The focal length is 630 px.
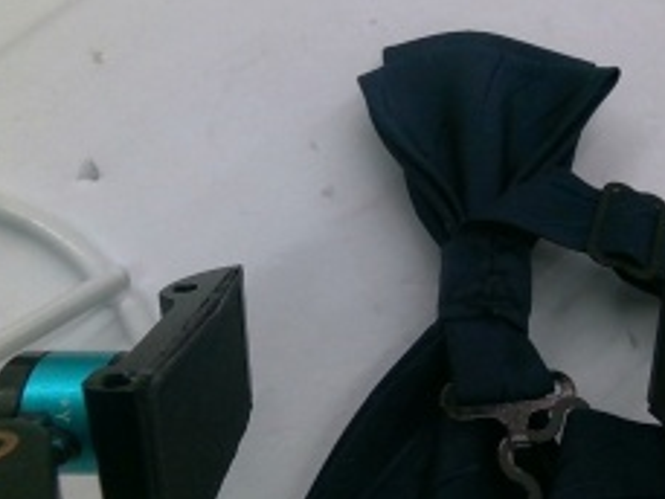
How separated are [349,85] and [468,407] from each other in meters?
0.08

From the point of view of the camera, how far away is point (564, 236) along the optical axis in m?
0.11

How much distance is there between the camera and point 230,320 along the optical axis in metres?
0.09

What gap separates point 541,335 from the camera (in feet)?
0.40

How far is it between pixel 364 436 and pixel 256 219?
0.06 metres

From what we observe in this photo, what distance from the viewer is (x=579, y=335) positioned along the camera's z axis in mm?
121

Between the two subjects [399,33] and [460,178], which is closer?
[460,178]

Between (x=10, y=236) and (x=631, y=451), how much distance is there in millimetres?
140

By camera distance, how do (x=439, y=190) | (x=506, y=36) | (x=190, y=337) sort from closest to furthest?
(x=190, y=337), (x=439, y=190), (x=506, y=36)

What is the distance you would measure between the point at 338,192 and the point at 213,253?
0.101 feet

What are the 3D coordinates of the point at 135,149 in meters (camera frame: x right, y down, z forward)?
(-0.047, -0.024, 0.157)

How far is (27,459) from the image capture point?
0.208ft

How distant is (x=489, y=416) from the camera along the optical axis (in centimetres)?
10.2

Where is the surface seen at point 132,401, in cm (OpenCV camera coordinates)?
(-2.1, 1.6, 6.8)

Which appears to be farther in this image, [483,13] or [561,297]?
[483,13]

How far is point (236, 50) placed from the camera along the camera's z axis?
161 mm

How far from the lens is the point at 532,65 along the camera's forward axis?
132 mm
